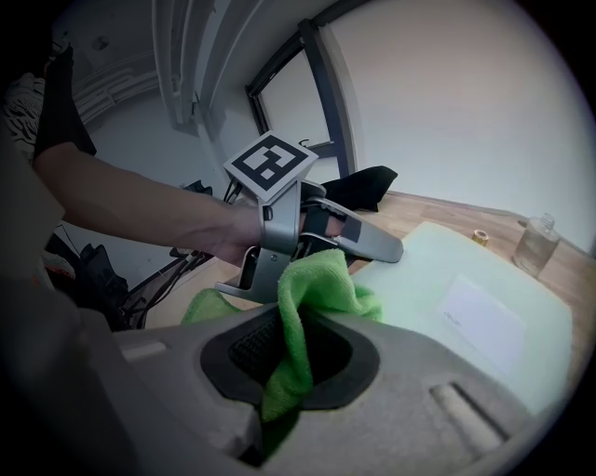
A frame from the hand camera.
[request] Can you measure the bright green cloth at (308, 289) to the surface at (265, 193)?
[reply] About 76 mm.
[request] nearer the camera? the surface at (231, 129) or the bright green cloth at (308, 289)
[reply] Looks like the bright green cloth at (308, 289).
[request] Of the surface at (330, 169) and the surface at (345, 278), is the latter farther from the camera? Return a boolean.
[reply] False
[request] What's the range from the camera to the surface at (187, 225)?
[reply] Maybe 109 mm.
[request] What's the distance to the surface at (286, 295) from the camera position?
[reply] 90 mm, roughly.
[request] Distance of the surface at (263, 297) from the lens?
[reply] Around 114 mm.
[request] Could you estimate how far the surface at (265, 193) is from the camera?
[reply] It's about 99 mm away.
